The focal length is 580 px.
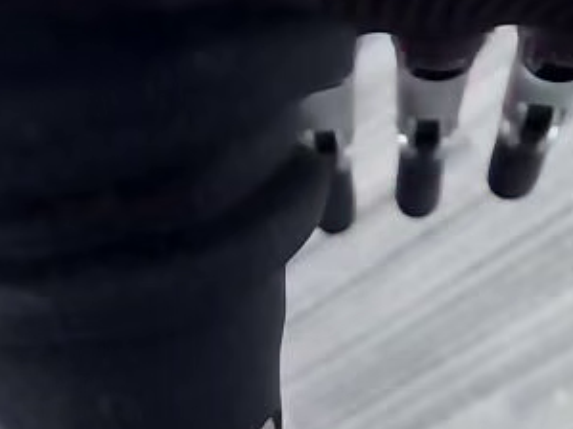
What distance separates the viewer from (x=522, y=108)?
12.8 centimetres

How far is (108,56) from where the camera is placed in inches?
1.85

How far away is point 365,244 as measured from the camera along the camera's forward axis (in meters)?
0.629

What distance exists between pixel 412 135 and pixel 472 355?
44.0cm

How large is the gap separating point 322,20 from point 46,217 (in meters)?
0.030

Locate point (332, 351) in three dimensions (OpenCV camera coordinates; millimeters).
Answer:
(50, 148, 607)

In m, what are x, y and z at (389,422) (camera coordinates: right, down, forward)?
(0.104, 0.210, 0.552)

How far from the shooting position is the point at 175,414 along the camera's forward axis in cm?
6.2

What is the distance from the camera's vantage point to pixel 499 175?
0.163m

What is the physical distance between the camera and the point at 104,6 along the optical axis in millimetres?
46

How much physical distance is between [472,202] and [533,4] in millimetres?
530

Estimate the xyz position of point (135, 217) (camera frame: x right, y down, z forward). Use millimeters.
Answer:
(-13, 0, 53)

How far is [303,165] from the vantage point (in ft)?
0.215

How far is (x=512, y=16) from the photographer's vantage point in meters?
0.080

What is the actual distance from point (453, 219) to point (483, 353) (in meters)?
0.145

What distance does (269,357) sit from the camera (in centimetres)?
6.9

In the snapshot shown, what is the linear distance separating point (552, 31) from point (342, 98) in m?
0.066
